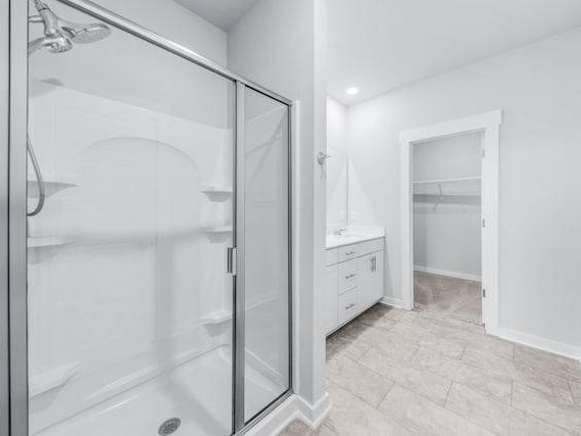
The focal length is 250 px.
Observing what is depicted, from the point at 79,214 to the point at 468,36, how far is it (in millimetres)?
2973

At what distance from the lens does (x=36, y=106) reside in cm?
115

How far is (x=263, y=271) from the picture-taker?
1.40 m

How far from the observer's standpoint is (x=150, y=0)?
1.61 m

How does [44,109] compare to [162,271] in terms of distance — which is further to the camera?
[162,271]

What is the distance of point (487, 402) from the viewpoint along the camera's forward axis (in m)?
1.46

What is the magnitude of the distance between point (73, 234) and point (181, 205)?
569mm

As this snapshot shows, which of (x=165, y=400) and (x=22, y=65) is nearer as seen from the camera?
(x=22, y=65)

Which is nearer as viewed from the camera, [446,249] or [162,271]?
[162,271]

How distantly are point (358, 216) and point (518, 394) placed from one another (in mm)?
2046

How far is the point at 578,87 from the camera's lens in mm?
1858

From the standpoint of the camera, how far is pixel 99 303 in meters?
1.43

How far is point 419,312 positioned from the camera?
2693 mm

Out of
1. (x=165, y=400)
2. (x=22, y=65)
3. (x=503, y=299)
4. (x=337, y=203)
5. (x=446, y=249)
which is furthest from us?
(x=446, y=249)

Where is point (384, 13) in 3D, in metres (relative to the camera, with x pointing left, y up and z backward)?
(-0.67, 1.45, -1.79)

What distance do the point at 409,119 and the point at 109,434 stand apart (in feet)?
11.0

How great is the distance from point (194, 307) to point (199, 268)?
10.7 inches

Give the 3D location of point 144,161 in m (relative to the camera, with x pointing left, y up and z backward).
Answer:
(0.89, 0.34, -1.58)

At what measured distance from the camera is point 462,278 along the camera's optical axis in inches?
156

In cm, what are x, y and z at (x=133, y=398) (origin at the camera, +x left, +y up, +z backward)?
(87, -100, -142)

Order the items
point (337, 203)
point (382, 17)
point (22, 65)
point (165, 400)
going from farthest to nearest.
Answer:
point (337, 203)
point (382, 17)
point (165, 400)
point (22, 65)

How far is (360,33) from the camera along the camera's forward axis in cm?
200

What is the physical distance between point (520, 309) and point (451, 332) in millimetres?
570
